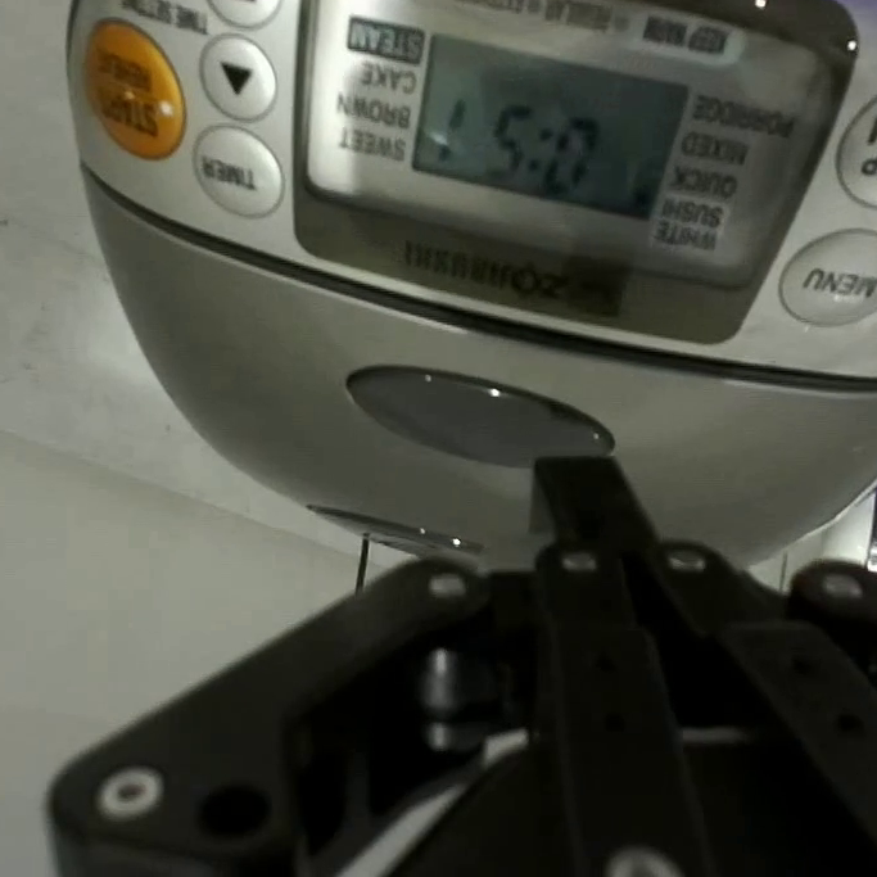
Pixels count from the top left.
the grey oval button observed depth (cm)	20.6
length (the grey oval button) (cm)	6.0
